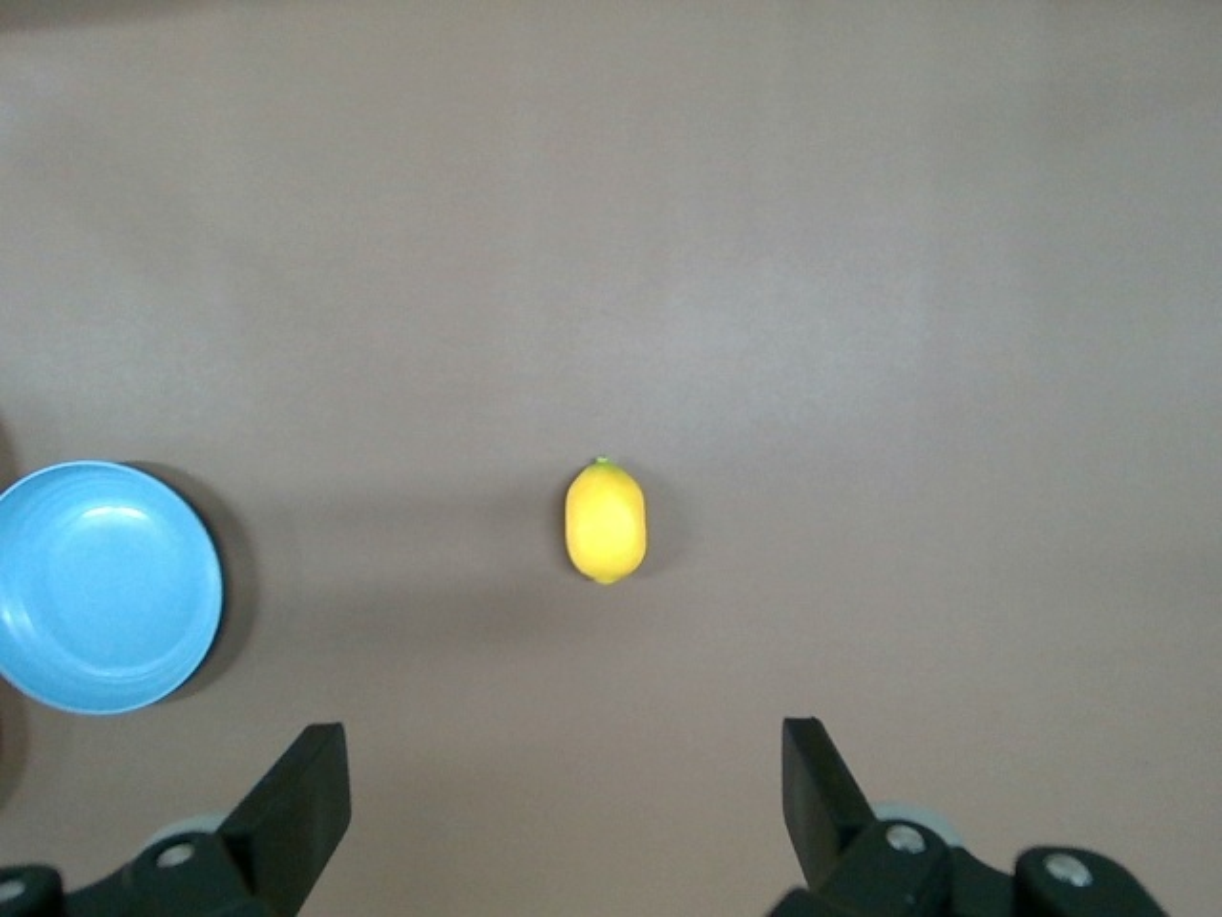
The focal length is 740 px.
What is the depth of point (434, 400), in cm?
57.4
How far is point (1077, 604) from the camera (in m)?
0.57
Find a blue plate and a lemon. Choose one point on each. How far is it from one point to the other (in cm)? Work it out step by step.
Blue plate: pixel (111, 591), depth ≈ 58.3 cm
Lemon: pixel (604, 505), depth ≈ 52.0 cm
Offset across the image ≈ 40.0 cm
Depth offset = 58.3 − 52.0 = 6.3 cm
Total distance = √(offset across the image² + depth offset²) = √(40.0² + 6.3²) = 40.5 cm
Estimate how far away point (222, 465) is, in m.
0.58
